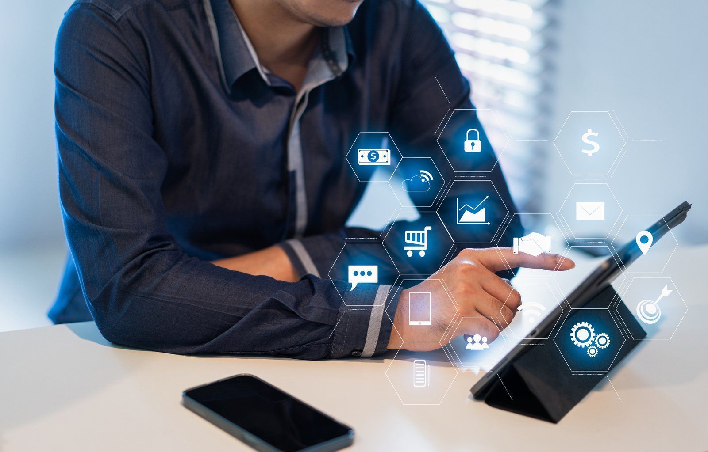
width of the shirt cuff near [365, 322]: 6 cm.
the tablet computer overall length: 25 cm.
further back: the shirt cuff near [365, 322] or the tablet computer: The shirt cuff.
